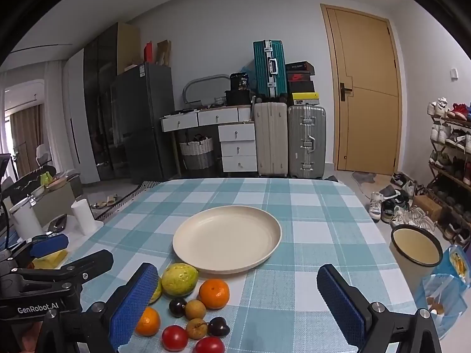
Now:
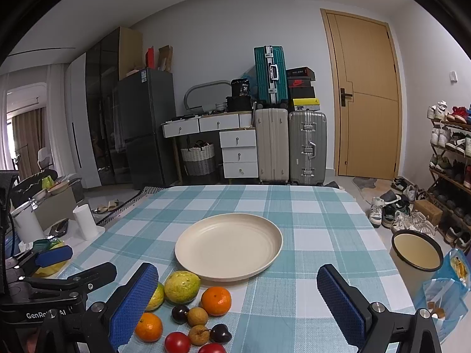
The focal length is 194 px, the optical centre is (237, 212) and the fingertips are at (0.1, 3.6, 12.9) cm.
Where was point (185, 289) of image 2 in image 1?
[182, 281]
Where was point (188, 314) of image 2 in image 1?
[186, 307]
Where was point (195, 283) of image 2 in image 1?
[193, 275]
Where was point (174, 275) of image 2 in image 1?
[172, 268]
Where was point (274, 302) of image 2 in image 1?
[273, 295]
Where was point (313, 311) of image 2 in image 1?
[312, 304]
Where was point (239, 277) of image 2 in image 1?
[237, 269]
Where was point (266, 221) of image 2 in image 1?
[265, 213]
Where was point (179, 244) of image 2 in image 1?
[177, 236]
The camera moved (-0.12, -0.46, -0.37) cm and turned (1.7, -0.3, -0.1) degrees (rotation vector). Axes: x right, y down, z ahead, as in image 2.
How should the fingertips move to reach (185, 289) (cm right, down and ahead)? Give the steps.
In image 1: (182, 281)
Lens distortion: small
Without the rotation = (182, 281) rotated by (-1.7, 0.3, 0.1) degrees = (182, 287)
Disparity in x = 182 - 185 = -3 px, too small to triangulate
Estimated depth ≈ 23.5 cm
Right of the camera ≈ -6.9 cm
Down from the camera ≈ 10.1 cm
From the fingertips = (right, down, depth) - fingertips = (-6.9, 10.1, 23.5) - (0.1, 3.6, 12.9) = (-7.0, 6.5, 10.6) cm
Would the fingertips close on that exact spot? no
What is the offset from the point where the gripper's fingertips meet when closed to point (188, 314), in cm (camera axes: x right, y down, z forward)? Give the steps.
In image 1: (186, 307)
Lens distortion: too large to triangulate
Estimated depth ≈ 21.1 cm
Right of the camera ≈ -6.1 cm
Down from the camera ≈ 12.6 cm
From the fingertips = (right, down, depth) - fingertips = (-6.1, 12.6, 21.1) - (0.1, 3.6, 12.9) = (-6.2, 9.0, 8.2) cm
Would the fingertips close on that exact spot? no
